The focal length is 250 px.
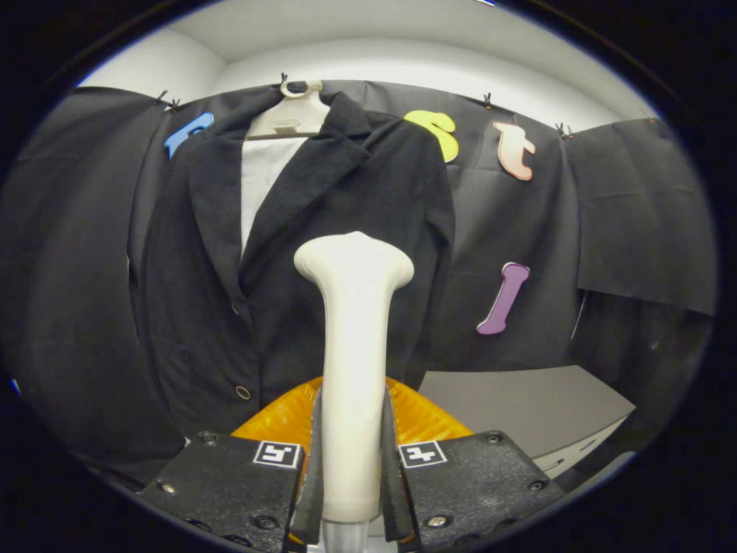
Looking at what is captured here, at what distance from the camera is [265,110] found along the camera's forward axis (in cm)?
25.9

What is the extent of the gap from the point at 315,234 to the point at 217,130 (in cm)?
23.9

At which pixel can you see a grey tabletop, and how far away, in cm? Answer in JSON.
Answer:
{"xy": [519, 406], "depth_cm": 32.8}

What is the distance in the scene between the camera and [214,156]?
0.235 meters

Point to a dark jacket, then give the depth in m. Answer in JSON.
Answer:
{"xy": [280, 246], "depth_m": 0.251}

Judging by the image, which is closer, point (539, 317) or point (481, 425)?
point (481, 425)

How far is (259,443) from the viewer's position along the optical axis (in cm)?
5.8

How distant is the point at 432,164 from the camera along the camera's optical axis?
0.895 feet

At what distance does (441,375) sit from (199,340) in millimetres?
446

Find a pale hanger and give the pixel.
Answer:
(289, 114)

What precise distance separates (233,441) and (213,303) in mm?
234

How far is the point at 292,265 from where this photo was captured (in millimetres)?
253

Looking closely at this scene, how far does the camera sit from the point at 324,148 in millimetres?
244

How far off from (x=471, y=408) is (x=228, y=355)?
0.389 meters

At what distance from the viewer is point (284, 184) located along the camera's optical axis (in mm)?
241

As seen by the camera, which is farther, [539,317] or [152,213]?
[539,317]

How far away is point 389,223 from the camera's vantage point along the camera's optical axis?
260 mm

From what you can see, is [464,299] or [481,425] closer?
[481,425]

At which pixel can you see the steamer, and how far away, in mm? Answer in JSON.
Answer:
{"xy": [354, 360], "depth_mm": 114}

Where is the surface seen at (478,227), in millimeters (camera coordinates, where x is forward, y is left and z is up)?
(724, -354, 179)

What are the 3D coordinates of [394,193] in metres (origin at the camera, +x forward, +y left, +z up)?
(0.260, -0.030, 0.105)

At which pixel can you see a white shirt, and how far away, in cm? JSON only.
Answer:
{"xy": [266, 177], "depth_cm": 25.2}
